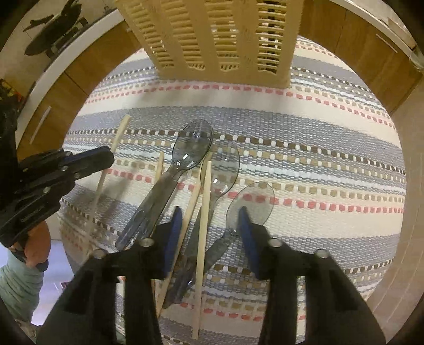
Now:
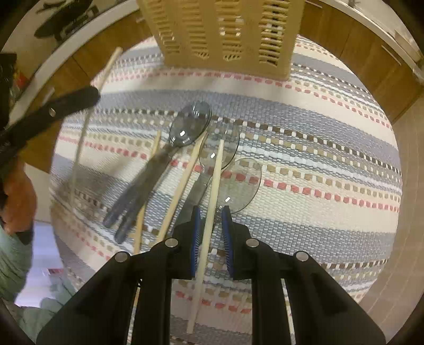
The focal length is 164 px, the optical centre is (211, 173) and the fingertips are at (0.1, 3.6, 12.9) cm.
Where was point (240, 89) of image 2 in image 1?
[240, 102]
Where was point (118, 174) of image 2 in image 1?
[125, 198]
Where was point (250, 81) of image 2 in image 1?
[249, 92]
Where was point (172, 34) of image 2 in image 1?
[164, 47]
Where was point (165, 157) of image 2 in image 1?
[170, 180]
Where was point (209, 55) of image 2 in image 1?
[204, 67]
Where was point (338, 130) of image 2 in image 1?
[341, 137]
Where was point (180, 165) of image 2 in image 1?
[186, 188]
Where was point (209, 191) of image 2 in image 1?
[217, 212]
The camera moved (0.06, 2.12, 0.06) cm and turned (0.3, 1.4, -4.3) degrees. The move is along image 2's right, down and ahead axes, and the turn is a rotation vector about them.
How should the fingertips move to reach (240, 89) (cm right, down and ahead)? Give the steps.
Match in image 1: (240, 102)
Lens distortion: too large to triangulate
Depth ≈ 17.6 cm
Right of the camera ≈ 3.5 cm
Down from the camera ≈ -10.1 cm
From the fingertips = (right, down, depth) - fingertips = (3.5, -10.1, 17.6) - (0.1, 3.6, 12.9) = (3.4, -13.7, 4.7) cm
Would the fingertips close on that exact spot? no
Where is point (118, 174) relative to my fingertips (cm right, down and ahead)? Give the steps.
Match in image 1: (125, 198)
Lens distortion: too large to triangulate
Depth ≈ 16.8 cm
Right of the camera ≈ -10.7 cm
Down from the camera ≈ 0.1 cm
From the fingertips = (right, down, depth) - fingertips = (-10.7, 0.1, 16.8) - (0.1, 3.6, 12.9) = (-10.8, -3.5, 3.9) cm
Would the fingertips close on that exact spot? no
